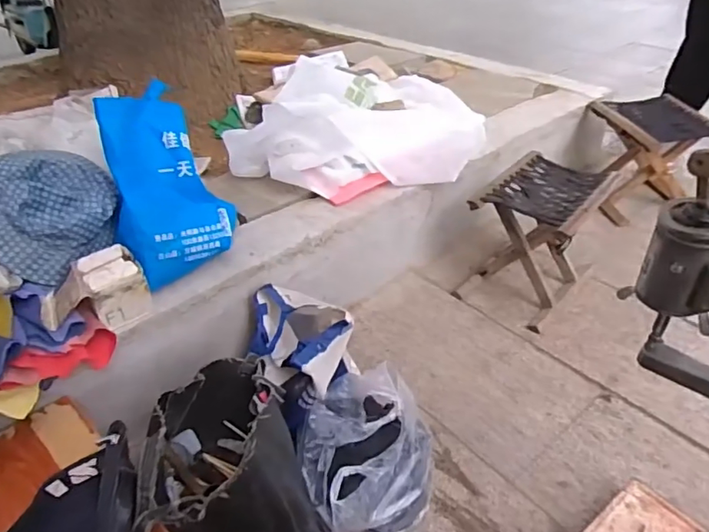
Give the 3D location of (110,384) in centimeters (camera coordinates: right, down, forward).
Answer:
(-49.2, 23.7, 105.0)

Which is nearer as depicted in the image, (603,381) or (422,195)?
(603,381)

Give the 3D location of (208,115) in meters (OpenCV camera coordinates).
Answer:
(-0.553, -0.569, 2.006)

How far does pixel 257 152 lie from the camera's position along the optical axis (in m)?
1.37

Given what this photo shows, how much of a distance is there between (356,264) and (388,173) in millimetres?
242

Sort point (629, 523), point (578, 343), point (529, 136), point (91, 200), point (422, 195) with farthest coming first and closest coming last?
point (529, 136)
point (422, 195)
point (578, 343)
point (91, 200)
point (629, 523)

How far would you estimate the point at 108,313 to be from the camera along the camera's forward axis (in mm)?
1003

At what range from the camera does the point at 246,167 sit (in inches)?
55.03

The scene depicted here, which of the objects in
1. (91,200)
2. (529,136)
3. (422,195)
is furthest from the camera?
(529,136)

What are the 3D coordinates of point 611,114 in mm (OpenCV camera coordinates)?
(750, -444, 1659)

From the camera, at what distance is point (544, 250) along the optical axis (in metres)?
1.44

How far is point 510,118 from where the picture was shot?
1.61m

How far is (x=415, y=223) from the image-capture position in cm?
144.8

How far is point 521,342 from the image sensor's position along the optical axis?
1293mm

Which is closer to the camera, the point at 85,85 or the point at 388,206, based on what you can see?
the point at 388,206

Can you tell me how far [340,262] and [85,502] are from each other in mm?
777

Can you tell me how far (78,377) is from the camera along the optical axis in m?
0.98

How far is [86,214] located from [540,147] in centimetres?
133.9

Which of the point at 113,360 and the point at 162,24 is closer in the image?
the point at 113,360

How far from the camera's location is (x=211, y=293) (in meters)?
1.11

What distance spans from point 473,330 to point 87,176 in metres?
0.96

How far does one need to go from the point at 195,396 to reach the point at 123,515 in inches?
11.90

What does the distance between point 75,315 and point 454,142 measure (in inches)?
38.04
